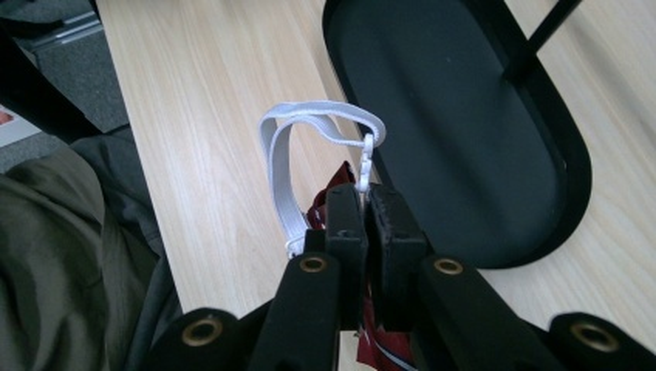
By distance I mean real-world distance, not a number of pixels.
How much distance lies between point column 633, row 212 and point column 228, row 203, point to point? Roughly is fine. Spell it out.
thirty-four centimetres

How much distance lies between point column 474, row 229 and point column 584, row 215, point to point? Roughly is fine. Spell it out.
nine centimetres

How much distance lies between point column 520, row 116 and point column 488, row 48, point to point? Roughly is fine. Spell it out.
seven centimetres

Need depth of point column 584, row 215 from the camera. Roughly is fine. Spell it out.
twenty-seven centimetres

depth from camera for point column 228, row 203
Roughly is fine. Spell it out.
thirty centimetres

